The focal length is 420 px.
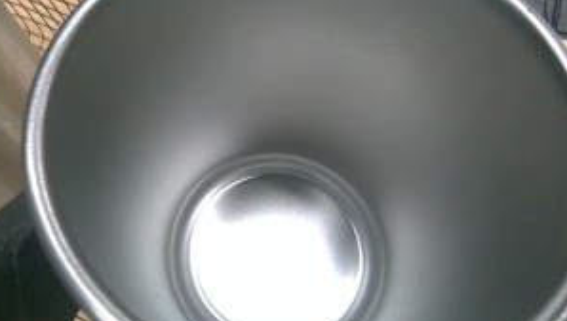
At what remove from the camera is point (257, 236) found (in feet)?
0.399

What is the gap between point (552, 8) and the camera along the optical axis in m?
1.202

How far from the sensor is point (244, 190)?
0.129 m

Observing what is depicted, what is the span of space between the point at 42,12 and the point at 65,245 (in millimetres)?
308

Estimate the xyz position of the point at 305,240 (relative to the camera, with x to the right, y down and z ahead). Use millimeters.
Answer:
(6, 23, 122)

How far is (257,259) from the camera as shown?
118mm

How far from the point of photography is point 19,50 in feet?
0.519

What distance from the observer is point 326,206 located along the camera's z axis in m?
0.127

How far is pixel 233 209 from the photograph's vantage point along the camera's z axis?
0.413 feet

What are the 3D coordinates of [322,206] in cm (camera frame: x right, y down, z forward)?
(1.2, 1.4, 12.7)

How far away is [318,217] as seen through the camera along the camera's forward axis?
125mm

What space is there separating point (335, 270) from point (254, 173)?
0.126 ft

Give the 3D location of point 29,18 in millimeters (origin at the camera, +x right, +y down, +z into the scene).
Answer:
(-190, -107, 293)

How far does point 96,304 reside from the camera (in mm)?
51
